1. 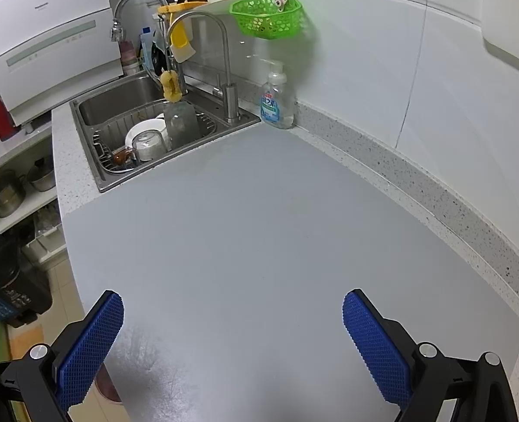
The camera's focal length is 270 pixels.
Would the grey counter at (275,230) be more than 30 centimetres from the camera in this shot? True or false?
True.
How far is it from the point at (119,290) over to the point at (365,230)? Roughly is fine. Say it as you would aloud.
Thirty-seven centimetres.
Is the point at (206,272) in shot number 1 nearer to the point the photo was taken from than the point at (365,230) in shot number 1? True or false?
True.
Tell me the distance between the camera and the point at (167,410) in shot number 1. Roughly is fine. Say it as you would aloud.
Twenty-one centimetres.
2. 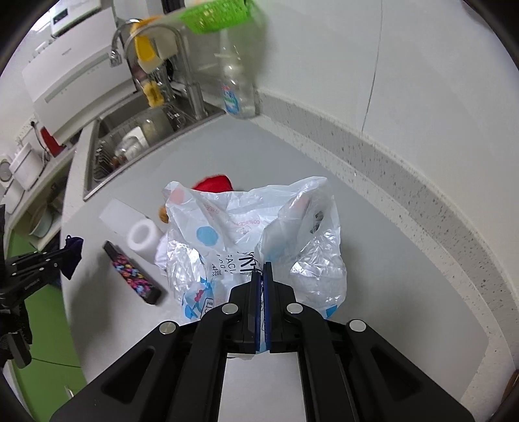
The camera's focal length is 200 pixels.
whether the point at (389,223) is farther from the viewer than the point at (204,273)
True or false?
True.
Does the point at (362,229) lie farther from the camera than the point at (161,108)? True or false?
False.
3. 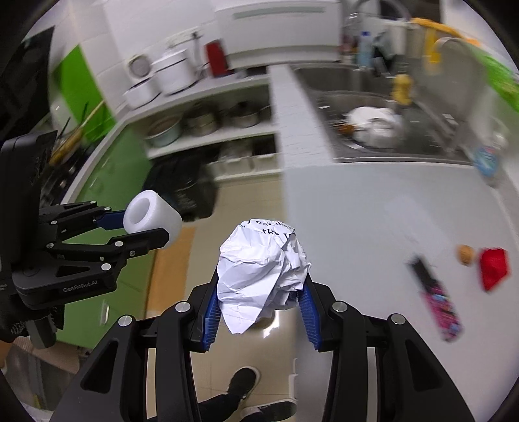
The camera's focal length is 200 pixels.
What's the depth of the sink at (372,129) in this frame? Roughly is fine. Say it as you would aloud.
Thirty-six centimetres.
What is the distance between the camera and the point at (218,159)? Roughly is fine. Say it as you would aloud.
One hundred thirty-three centimetres.
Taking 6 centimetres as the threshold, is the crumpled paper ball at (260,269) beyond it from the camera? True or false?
True.
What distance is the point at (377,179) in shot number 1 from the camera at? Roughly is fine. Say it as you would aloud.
Forty-seven centimetres.
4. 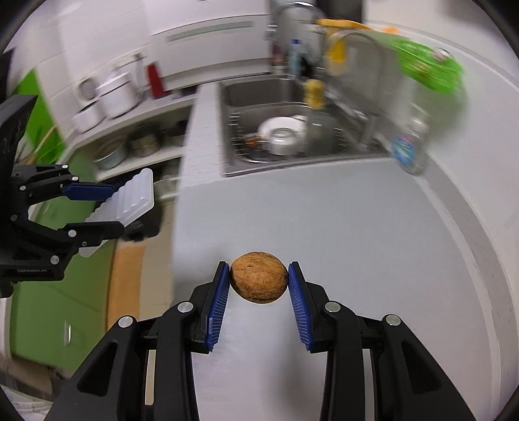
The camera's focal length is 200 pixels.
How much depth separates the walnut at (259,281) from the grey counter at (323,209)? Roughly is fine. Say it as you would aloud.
Twenty-two centimetres.
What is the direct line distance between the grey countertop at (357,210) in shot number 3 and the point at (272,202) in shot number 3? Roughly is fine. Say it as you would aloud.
One hundred ten centimetres.
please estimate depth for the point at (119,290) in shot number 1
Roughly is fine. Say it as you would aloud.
Thirty-one centimetres.
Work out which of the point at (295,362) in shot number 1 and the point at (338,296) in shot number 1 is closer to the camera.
The point at (295,362) in shot number 1.
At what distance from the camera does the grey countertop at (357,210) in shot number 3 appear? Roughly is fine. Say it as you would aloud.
Twenty-five centimetres.
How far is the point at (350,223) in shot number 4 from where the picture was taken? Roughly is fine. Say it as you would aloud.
Thirty centimetres.
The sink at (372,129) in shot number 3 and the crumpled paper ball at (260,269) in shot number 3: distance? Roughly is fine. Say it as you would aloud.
Forty-four centimetres.
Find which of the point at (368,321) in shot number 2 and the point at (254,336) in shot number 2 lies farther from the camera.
The point at (368,321) in shot number 2.
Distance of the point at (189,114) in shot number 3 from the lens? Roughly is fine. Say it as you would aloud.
One hundred sixteen centimetres.
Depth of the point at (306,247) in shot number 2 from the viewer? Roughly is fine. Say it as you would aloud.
Thirteen centimetres.
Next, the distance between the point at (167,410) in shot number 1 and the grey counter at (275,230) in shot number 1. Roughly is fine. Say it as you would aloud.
Twenty-eight centimetres.
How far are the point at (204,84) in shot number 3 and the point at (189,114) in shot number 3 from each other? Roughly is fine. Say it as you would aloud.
Thirty centimetres.
